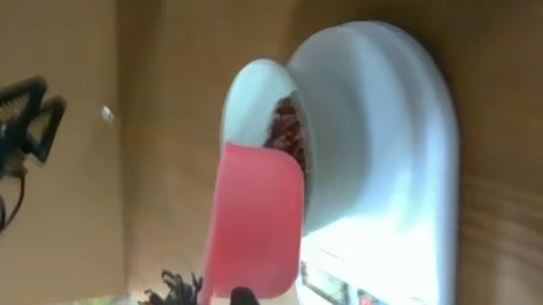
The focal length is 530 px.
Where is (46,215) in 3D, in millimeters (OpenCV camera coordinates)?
(-455, 127, 1026)

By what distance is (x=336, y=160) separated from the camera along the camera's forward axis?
29.2 cm

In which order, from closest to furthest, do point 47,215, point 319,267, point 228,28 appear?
point 319,267 < point 228,28 < point 47,215

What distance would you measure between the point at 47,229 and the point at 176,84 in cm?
50.7

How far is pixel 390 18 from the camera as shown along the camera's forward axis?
347 millimetres

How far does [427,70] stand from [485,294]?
0.127 m

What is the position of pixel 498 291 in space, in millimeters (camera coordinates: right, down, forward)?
(119, 73, 294)

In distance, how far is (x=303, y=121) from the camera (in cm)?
28.2

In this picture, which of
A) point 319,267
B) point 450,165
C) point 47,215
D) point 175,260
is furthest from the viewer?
point 47,215

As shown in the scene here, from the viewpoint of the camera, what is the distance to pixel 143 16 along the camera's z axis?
0.858 m

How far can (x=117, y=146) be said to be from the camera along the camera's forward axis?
1076 millimetres

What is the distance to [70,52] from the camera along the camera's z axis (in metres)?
1.006

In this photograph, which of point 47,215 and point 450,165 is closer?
point 450,165

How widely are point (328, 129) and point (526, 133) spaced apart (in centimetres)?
9.6

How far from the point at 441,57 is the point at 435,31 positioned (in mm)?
16

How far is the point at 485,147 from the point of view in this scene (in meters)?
0.292

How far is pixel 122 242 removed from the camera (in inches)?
43.60

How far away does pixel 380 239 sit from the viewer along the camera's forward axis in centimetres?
32.8

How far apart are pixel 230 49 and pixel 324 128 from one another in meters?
0.306

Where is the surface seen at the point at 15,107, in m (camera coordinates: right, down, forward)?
(-0.258, -0.045, 0.503)

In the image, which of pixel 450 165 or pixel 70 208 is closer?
pixel 450 165

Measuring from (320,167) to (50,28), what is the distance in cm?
87.4

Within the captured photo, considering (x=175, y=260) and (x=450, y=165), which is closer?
(x=450, y=165)
